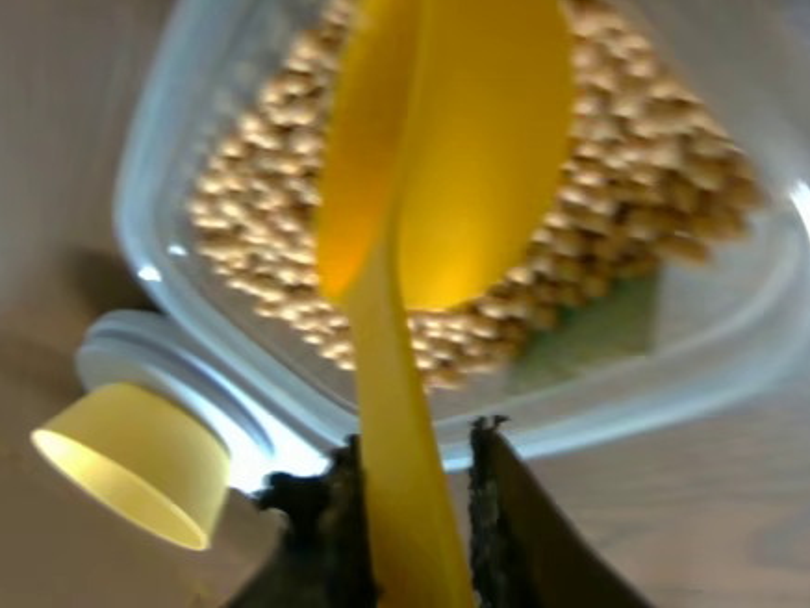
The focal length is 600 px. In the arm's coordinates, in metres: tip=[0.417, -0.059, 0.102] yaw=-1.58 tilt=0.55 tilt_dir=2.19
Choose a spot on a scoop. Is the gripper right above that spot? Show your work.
Scoop: pixel (455, 78)
Going straight down, the gripper lands at: (542, 229)
Offset right in the image ≈ -0.015 m
Offset up in the image ≈ 0.044 m
Image right, in the arm's axes = (cos(yaw), sin(yaw)) = (cos(-1.58), sin(-1.58)) = (-0.009, -1.000)
Image up, in the arm's axes = (-sin(yaw), cos(yaw)) = (1.000, -0.009)
Move = offset right * image right + offset up * image up = -0.015 * (-0.009, -1.000) + 0.044 * (1.000, -0.009) = (0.044, 0.015) m
Target = tip + move = (0.417, -0.059) + (0.044, 0.015) = (0.461, -0.044) m
Length of the move = sqrt(0.044^2 + 0.015^2) = 0.046 m
Lined up (within 0.02 m)? 0.046 >= 0.02, so no
